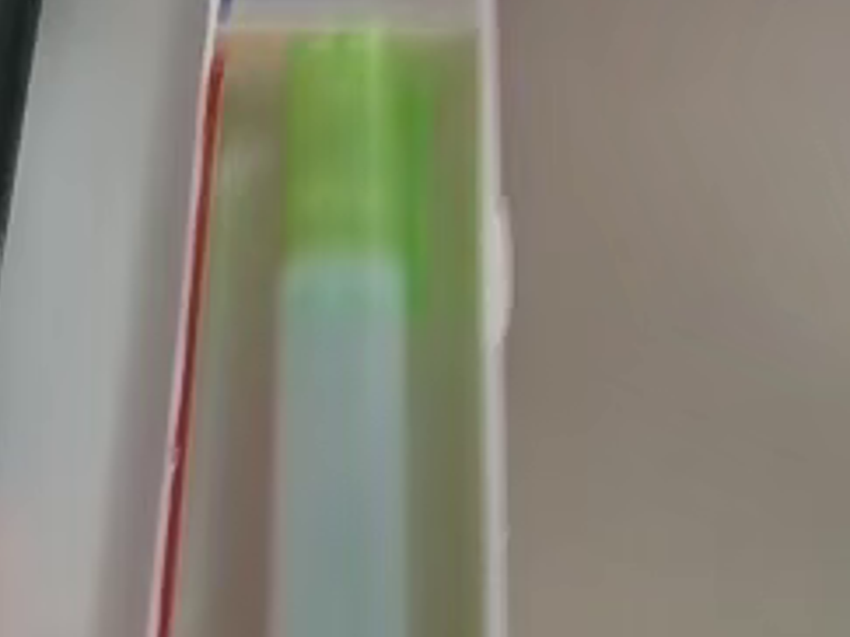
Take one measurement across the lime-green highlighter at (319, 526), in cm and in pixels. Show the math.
Real size ≈ 1.7 cm
Opposite edges: (274, 526), (404, 526)
Apparent size = 404 − 274 = 130 px
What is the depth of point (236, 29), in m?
0.216
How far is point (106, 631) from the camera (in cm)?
17.5
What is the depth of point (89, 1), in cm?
21.9
